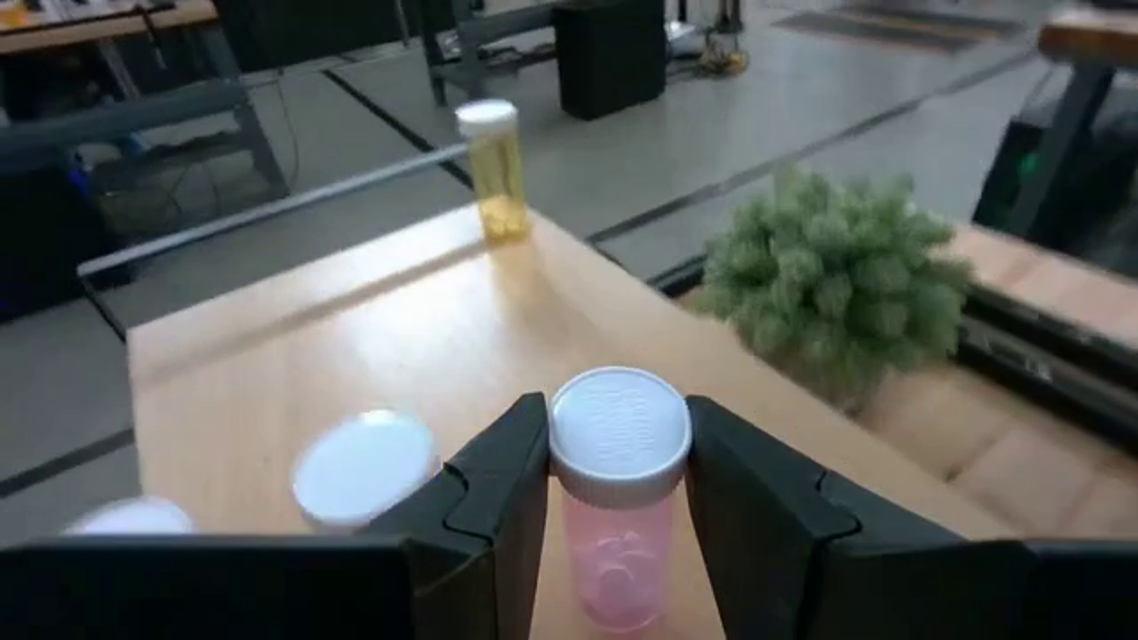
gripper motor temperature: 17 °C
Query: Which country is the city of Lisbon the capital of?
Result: Lisbon is the capital of Portugal.
Query: How long would the yellow bottle seen at x=493, y=168 be if I held it up to a ruler? Measure in m. Number only.
Result: 0.066
Query: Width of the yellow bottle seen at x=493, y=168 greater than 0.01 metres? Answer yes or no.
Result: yes
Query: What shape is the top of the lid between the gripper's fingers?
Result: The top of the lid is round.
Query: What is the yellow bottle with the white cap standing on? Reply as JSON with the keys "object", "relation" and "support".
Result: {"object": "yellow bottle with white cap", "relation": "on", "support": "wooden table"}
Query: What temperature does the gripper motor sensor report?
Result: The gripper motor sensor reports 17 °C.
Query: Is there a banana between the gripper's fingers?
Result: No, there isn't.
